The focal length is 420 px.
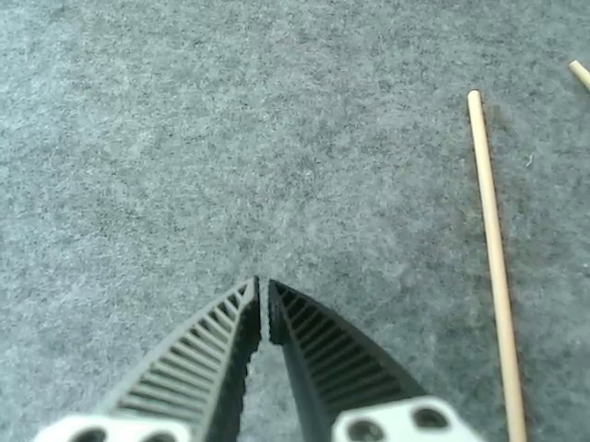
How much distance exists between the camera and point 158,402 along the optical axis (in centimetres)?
8.3

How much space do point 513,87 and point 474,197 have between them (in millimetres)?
63

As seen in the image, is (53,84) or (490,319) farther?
(53,84)

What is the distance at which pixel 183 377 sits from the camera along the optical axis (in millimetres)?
89

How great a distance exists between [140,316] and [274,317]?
78 millimetres

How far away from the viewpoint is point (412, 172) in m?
0.188

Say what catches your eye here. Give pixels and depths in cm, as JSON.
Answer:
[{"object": "chopstick", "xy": [493, 250], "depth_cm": 17.4}]

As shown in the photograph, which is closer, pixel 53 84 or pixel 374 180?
pixel 374 180

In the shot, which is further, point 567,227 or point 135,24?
point 135,24

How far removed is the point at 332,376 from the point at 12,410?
146 millimetres

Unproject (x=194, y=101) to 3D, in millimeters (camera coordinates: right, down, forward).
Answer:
(-49, -60, 206)

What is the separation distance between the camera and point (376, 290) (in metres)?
0.171

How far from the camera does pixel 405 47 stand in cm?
21.2

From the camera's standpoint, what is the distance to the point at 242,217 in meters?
0.184

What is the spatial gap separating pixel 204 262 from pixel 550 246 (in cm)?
14.6

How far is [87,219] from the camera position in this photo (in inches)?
7.41

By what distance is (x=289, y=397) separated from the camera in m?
0.159

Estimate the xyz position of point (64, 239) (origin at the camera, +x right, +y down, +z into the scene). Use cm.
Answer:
(-10.1, 0.8, 18.6)
